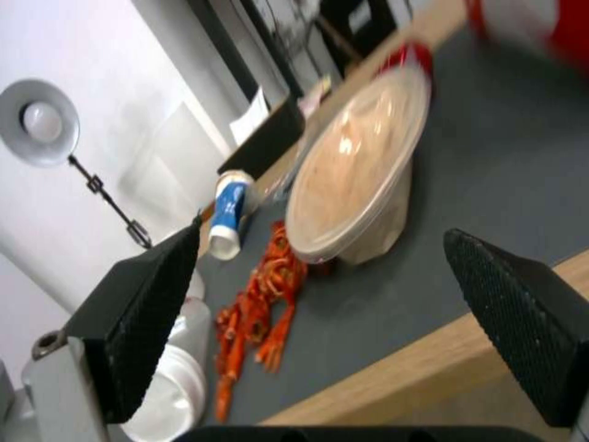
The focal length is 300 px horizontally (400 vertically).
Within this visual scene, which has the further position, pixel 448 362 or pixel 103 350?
pixel 448 362

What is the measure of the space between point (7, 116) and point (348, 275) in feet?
2.185

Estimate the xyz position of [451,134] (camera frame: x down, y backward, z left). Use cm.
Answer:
(-6.9, -31.5, -16.5)

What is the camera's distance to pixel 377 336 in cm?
23.2

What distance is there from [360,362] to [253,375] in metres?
0.130

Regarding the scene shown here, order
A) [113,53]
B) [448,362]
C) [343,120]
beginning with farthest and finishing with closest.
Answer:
1. [113,53]
2. [343,120]
3. [448,362]

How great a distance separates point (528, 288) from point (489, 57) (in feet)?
1.172

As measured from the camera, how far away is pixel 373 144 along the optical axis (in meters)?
0.356

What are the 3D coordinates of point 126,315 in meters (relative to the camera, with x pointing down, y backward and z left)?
(0.018, -0.074, 0.043)

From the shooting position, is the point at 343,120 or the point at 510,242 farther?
the point at 343,120

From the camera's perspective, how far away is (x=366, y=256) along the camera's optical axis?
276 mm

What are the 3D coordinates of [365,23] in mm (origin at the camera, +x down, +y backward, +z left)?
(-1221, -2432, -574)

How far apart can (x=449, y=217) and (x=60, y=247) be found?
4.168ft

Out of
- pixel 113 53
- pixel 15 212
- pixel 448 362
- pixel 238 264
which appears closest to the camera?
pixel 448 362

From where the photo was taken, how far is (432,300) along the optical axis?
215 millimetres

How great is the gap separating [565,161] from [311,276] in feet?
0.758

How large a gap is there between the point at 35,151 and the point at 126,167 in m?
0.334

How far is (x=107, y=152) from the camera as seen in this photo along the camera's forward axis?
0.887 m

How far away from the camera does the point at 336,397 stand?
22.4 cm

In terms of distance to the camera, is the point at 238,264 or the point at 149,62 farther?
the point at 149,62

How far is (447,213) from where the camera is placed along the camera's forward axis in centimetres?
25.3

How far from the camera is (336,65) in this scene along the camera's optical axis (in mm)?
2630

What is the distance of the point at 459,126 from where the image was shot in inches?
12.33
